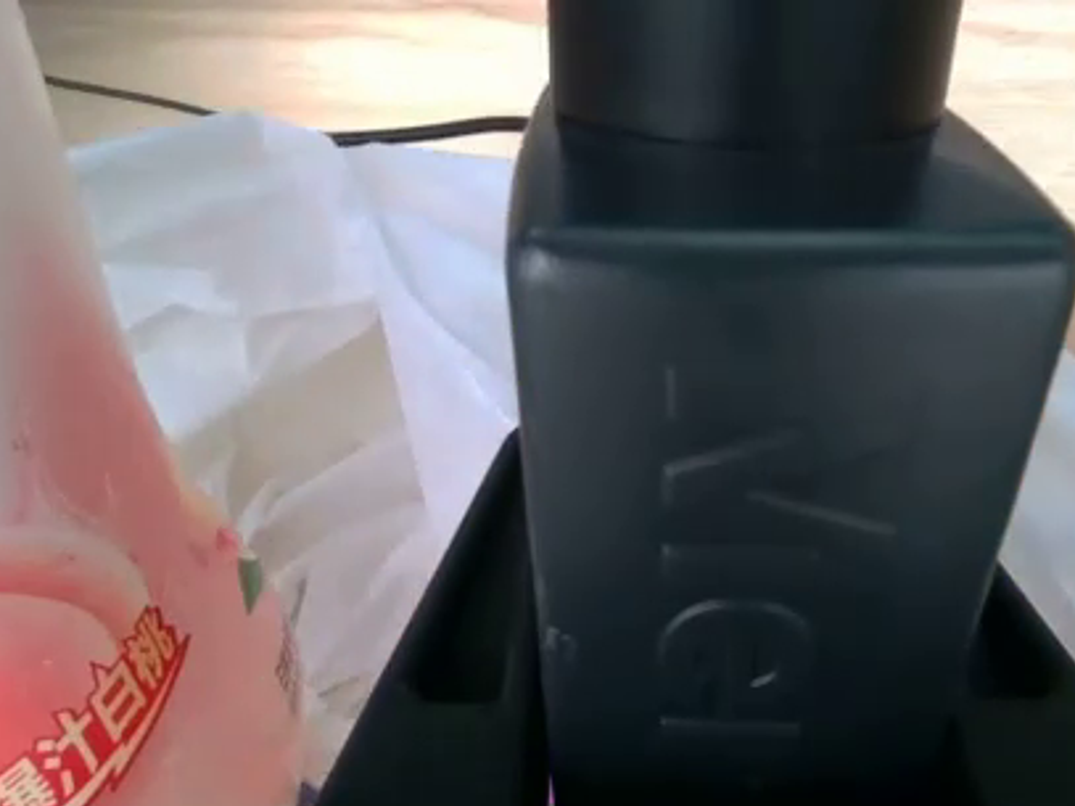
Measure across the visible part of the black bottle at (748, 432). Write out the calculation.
True size ≈ 3.5 cm
Opposite edges: (521, 432), (1034, 432)
Apparent size = 1034 - 521 = 513 px
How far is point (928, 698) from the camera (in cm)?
7.4
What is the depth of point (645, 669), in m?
0.07
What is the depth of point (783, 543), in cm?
6.4
